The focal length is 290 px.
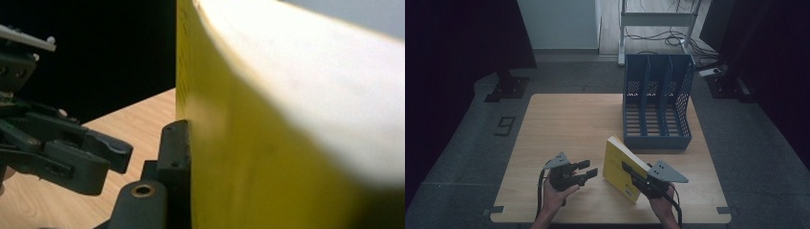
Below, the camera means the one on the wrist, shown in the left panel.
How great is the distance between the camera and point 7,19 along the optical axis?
1.018 meters

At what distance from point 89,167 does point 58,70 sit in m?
1.186

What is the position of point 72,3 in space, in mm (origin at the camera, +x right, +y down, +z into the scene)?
(-528, -451, 1174)

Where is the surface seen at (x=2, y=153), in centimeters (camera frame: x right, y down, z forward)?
(-11.4, 2.3, 15.8)

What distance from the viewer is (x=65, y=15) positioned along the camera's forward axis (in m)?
1.168

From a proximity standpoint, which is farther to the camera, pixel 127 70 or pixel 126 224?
pixel 127 70

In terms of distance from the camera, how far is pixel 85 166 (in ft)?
0.549

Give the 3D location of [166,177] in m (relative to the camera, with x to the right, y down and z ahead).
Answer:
(-0.011, 0.019, 0.086)

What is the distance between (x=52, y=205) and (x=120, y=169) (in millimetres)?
194

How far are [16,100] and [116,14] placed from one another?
1229 mm

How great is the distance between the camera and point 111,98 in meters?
1.439

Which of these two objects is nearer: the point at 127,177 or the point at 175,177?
the point at 175,177

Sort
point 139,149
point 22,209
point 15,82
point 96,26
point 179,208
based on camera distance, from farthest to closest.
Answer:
point 96,26
point 139,149
point 22,209
point 15,82
point 179,208

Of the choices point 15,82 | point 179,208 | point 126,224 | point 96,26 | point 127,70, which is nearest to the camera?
point 126,224

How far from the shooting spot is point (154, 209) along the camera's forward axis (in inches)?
2.72

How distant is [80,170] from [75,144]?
64 mm

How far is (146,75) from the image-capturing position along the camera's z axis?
1.566 meters

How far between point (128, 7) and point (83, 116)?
0.557m

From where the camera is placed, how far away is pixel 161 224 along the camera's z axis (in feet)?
0.211

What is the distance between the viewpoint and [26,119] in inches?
8.43

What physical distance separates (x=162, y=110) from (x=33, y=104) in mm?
364

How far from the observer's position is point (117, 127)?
535 mm

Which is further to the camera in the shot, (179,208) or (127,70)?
(127,70)
